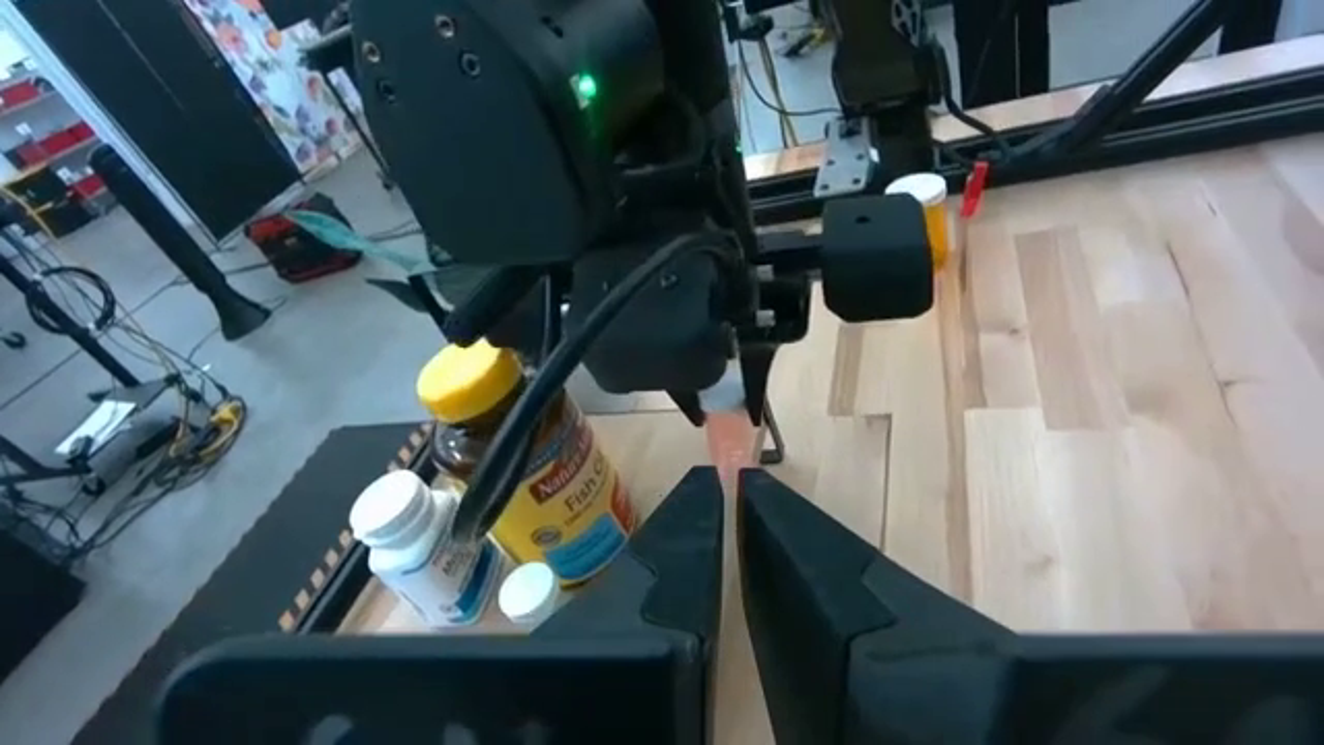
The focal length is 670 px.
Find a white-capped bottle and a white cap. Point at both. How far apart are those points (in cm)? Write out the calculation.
White-capped bottle: at (439, 570), depth ≈ 34.5 cm
White cap: at (526, 599), depth ≈ 29.2 cm
Offset in the image plane ≈ 5.6 cm
Depth offset = 34.5 − 29.2 = 5.3 cm
Distance = √(offset in the image plane² + depth offset²) = √(5.6² + 5.3²) = 7.7 cm
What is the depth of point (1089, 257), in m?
0.488
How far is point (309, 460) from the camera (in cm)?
236.1
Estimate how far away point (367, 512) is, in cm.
33.6
